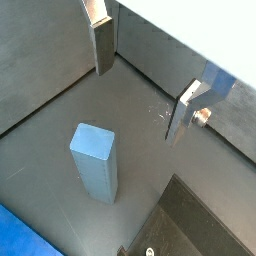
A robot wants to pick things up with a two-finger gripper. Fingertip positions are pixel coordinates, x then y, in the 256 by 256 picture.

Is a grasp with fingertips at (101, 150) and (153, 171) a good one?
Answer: No

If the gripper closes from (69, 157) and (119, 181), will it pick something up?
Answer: Yes

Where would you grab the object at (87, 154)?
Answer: [[97, 123], [98, 209]]

